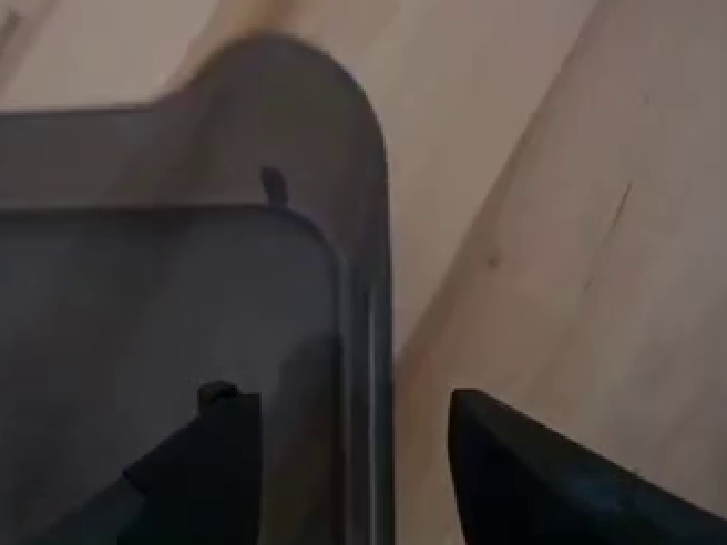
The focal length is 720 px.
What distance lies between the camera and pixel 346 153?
0.19 meters

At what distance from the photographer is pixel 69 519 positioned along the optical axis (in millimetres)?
62

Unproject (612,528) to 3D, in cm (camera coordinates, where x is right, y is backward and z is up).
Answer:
(2.3, -6.7, -2.3)

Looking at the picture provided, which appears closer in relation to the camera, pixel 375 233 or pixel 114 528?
pixel 114 528

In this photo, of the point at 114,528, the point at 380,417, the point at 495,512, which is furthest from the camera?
the point at 380,417

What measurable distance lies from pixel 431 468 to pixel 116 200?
110 mm

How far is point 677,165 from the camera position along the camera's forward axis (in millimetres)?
193

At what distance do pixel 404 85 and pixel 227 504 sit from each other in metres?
0.14

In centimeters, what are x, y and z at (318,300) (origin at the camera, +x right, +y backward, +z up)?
(-1.2, -18.8, -0.7)

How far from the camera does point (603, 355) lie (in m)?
0.19

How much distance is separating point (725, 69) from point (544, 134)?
5.0cm

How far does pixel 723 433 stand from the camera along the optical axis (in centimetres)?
18.5

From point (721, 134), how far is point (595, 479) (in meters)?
0.15

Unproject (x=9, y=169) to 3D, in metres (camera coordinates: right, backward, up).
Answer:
(-0.098, -0.192, 0.029)

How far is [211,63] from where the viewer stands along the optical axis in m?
0.20

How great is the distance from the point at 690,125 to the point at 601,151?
0.02 metres

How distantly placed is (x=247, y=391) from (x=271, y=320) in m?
0.02

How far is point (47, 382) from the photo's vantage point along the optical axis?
0.18 m

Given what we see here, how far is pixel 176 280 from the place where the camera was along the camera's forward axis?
18.8 centimetres

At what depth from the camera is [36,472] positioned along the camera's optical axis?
181mm

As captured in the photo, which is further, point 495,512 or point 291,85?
point 291,85

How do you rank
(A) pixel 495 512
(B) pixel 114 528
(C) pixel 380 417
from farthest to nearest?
(C) pixel 380 417, (A) pixel 495 512, (B) pixel 114 528
